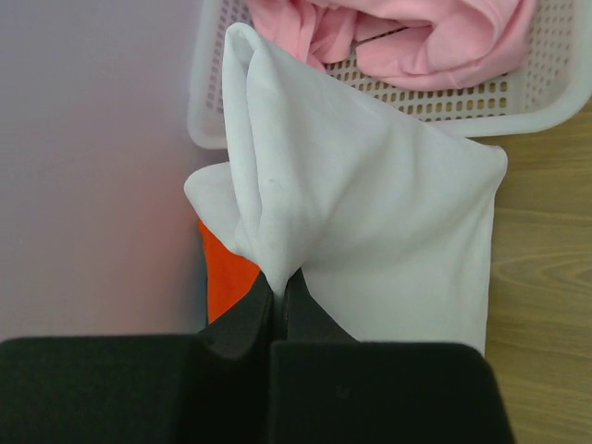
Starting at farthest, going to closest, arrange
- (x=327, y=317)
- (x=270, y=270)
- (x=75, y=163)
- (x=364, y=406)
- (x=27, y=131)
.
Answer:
(x=75, y=163) > (x=27, y=131) > (x=270, y=270) > (x=327, y=317) > (x=364, y=406)

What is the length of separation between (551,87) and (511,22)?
84mm

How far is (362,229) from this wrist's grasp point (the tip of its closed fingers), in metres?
0.039

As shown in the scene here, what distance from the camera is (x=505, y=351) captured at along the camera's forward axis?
1.027 ft

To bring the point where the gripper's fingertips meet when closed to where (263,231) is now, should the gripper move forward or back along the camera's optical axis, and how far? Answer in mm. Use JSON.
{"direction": "back", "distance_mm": 22}

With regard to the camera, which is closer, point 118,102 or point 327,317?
point 327,317

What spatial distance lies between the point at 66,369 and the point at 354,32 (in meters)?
0.443

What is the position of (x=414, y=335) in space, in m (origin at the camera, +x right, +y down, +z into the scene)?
(0.059, 0.056, 0.184)

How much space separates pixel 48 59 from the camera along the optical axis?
10.59 inches

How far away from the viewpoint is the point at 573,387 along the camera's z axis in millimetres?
289

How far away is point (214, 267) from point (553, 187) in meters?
0.328

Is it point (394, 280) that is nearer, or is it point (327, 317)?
point (327, 317)

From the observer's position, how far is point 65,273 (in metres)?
0.289

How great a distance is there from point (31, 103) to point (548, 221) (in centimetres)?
42.4

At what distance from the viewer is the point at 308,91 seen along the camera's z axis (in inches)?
5.64

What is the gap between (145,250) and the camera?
355 mm

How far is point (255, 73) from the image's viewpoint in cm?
12.9

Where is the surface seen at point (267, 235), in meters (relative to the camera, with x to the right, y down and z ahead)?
(-0.011, 0.003, 0.126)

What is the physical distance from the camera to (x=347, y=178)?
0.491ft

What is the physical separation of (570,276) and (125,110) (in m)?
0.413

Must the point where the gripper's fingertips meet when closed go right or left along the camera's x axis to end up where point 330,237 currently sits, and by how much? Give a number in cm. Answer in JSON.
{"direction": "right", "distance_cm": 2.0}

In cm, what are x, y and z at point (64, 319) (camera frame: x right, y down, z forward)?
(-19.0, 7.5, 29.0)

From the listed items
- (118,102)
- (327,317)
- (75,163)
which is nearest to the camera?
(327,317)

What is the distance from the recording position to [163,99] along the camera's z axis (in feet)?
1.189

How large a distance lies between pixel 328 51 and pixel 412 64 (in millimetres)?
99

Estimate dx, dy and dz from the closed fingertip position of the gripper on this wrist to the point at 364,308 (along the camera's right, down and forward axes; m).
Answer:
(0.037, 0.019, 0.016)

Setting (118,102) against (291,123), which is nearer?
(291,123)
